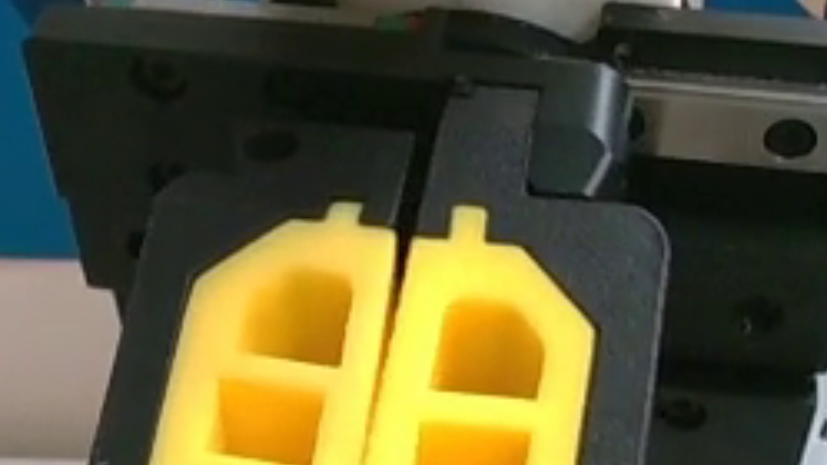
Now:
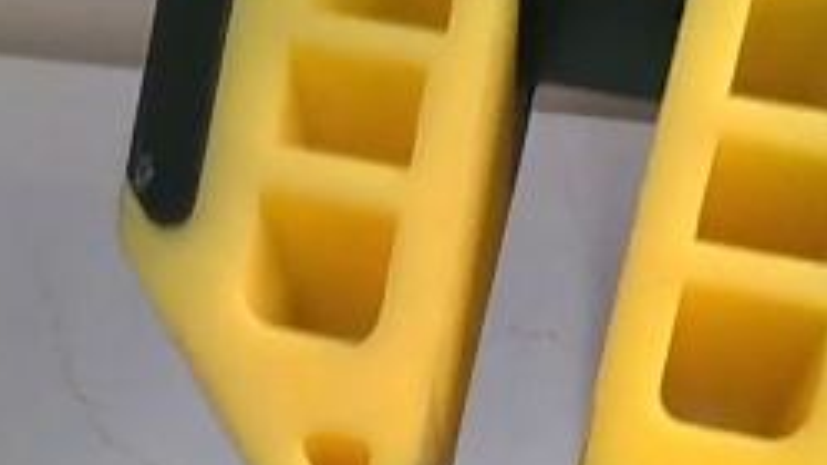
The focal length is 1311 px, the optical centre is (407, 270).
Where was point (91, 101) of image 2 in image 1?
out of view
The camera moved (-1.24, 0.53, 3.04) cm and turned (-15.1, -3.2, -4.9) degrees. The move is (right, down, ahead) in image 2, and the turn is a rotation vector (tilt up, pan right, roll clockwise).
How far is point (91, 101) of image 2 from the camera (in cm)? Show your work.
Same point in image 1: out of view, so can't triangulate
Depth by eye ≈ 78.4 cm
